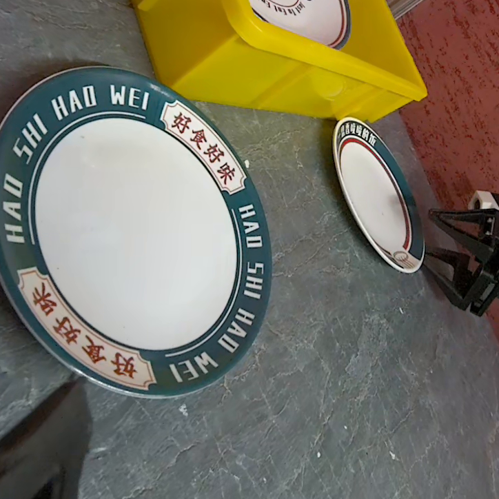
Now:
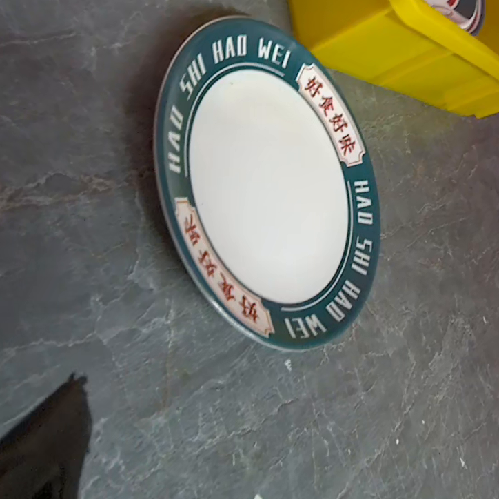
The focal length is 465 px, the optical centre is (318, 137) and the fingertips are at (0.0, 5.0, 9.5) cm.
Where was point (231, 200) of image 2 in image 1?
[93, 258]
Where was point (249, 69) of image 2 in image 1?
[103, 119]
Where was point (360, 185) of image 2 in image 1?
[245, 210]
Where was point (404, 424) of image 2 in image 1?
[325, 435]
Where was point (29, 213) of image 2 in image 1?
out of view
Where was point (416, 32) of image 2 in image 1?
[273, 53]
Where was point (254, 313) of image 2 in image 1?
[131, 369]
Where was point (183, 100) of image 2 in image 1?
[21, 165]
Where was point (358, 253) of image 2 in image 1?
[250, 278]
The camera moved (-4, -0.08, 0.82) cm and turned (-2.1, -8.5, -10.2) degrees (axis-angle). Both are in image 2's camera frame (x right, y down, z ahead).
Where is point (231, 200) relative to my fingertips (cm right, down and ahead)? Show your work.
Match in image 1: (93, 258)
Lens distortion: small
Without the rotation = (93, 258) rotated by (2.1, 8.5, 10.2) degrees = (159, 200)
Disparity in x = 159 - 231 = -72 px
Pixels from centre = 159 - 318 = -159 px
Depth = (focal length * move right - pixels from centre * move ahead) / disparity = (465 * (-4) - (-159) * 0.82) / (-72) = (-1860 - (-130.38)) / (-72) = -1729.62 / (-72) = 24.0 cm
Right of the camera ≈ -4.5 cm
Down from the camera ≈ 3.1 cm
From the fingertips = (right, down, depth) - fingertips = (-4.5, 3.1, 24.0) - (0.0, 5.0, 9.5) = (-4.5, -1.9, 14.5) cm
Would closing now pinch that exact spot? no
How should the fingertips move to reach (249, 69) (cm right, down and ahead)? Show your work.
Match in image 1: (103, 119)
Lens distortion: small
Without the rotation = (103, 119) rotated by (2.1, 8.5, 10.2) degrees = (189, 73)
Disparity in x = 189 - 249 = -60 px
Pixels from centre = 189 - 318 = -129 px
Depth = (focal length * move right - pixels from centre * move ahead) / disparity = (465 * (-4) - (-129) * 0.82) / (-60) = (-1860 - (-105.78)) / (-60) = -1754.22 / (-60) = 29.2 cm
Right of the camera ≈ -4.3 cm
Down from the camera ≈ -4.0 cm
From the fingertips = (right, down, depth) - fingertips = (-4.3, -4.0, 29.2) - (0.0, 5.0, 9.5) = (-4.3, -9.0, 19.7) cm
Would closing now pinch that exact spot? no
